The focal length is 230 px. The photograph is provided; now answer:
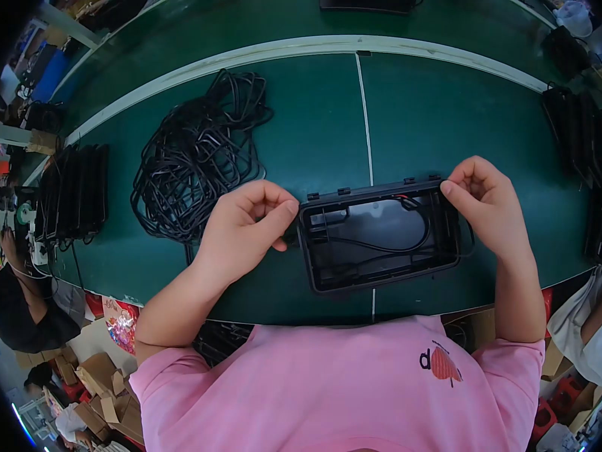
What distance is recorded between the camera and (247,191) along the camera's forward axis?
0.208 meters

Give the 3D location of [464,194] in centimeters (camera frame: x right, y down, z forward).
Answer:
(16.3, -3.2, 18.8)

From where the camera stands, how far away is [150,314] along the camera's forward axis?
231 millimetres

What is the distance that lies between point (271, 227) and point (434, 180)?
183 mm

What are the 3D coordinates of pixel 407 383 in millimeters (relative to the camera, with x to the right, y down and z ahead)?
(95, 144, 157)

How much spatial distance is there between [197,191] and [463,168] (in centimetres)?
35.1

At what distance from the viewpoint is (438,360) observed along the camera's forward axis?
0.174 meters

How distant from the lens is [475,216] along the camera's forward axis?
0.180 meters

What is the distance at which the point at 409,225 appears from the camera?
0.829ft

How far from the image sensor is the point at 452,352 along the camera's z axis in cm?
20.0

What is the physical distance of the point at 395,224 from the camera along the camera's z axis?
0.255 meters

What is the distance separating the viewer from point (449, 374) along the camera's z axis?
15.9 centimetres

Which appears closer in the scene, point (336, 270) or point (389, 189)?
point (389, 189)

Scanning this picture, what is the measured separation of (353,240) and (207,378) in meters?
0.240

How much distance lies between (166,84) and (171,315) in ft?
1.328

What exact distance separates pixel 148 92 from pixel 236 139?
26.5 cm

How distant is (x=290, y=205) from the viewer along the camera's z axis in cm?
21.8

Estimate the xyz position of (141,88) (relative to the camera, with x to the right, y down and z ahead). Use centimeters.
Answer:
(-35.1, -29.5, 34.3)

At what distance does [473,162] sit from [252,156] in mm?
274
